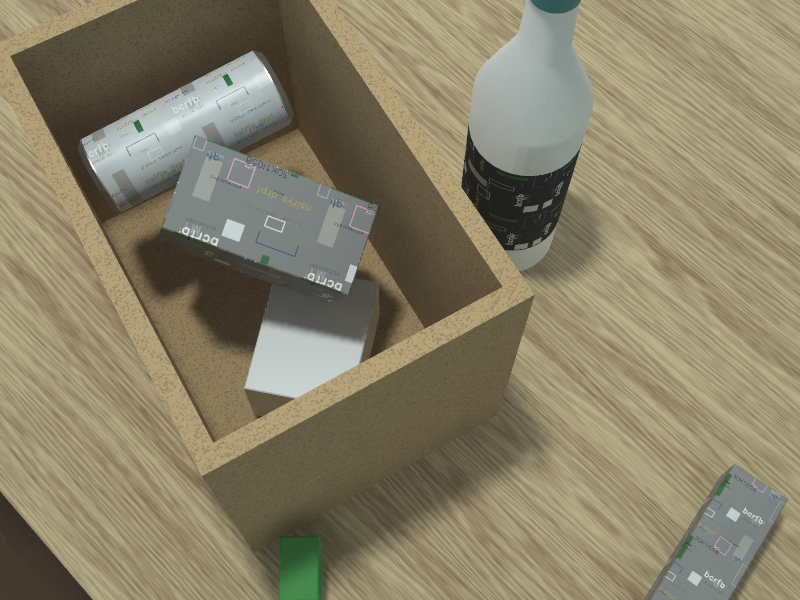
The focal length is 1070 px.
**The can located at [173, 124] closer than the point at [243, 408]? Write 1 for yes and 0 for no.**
1

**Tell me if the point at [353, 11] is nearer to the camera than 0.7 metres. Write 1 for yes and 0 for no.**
0

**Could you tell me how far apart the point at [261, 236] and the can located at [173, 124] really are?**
approx. 0.094 metres

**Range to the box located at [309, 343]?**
approx. 0.732 metres

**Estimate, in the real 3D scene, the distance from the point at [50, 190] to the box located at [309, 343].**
approx. 0.274 metres

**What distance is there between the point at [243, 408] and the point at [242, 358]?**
approx. 0.039 metres

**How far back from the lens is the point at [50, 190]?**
approx. 0.851 metres

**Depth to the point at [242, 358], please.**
approx. 0.793 metres

